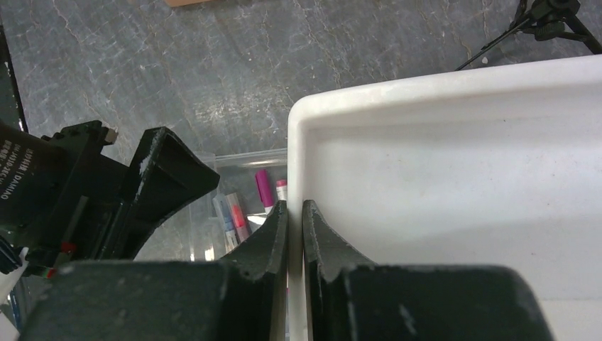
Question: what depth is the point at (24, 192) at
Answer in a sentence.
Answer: Relative to the camera, the point at (24, 192) sits at a depth of 16.3 cm.

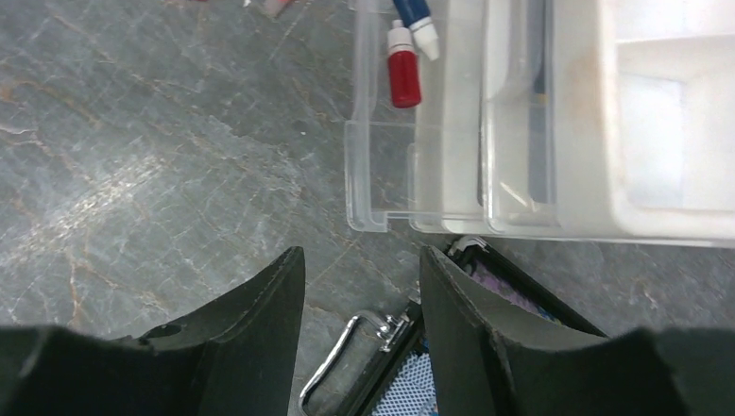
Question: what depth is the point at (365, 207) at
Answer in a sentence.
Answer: Relative to the camera, the point at (365, 207) sits at a depth of 35.6 cm.

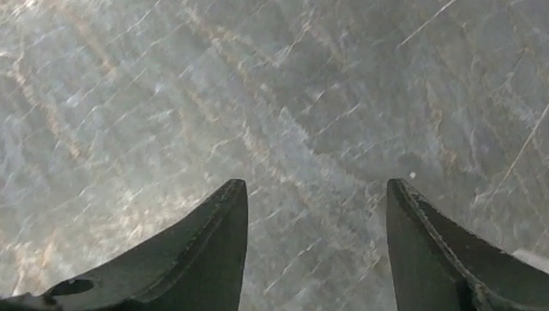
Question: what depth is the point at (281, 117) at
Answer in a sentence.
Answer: Relative to the camera, the point at (281, 117) sits at a depth of 26.5 cm.

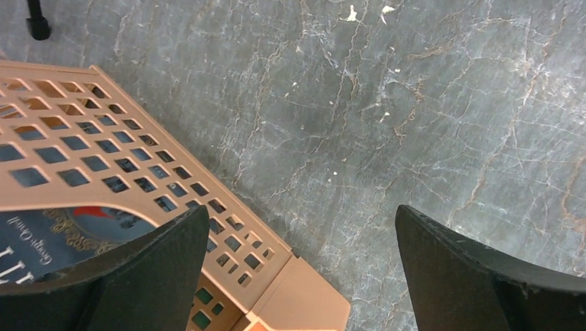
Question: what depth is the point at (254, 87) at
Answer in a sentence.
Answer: Relative to the camera, the point at (254, 87) sits at a depth of 27.3 cm.

